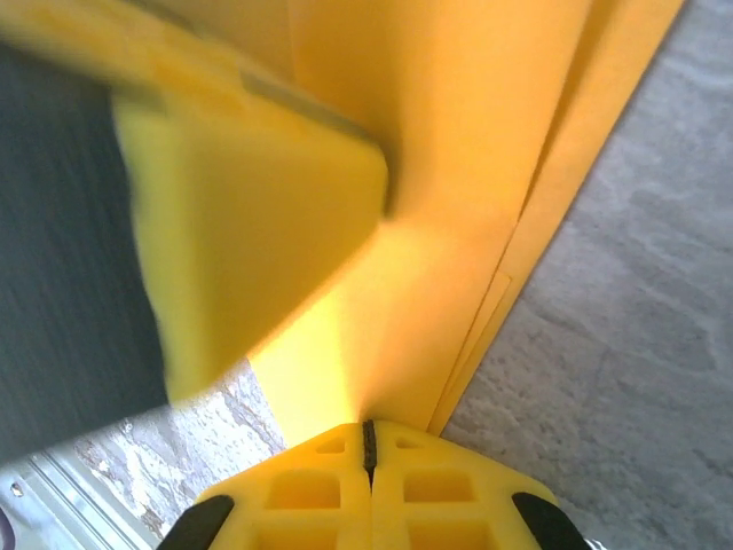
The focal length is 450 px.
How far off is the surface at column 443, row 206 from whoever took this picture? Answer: That's 6.7 centimeters.
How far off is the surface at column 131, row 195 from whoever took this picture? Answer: That's 3.7 centimeters.
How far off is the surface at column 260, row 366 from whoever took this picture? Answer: That's 10.7 centimeters.
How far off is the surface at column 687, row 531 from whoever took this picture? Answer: That's 6.5 centimeters.
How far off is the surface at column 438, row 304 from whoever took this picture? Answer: That's 7.4 centimeters.
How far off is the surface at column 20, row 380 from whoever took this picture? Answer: That's 4.3 centimeters.
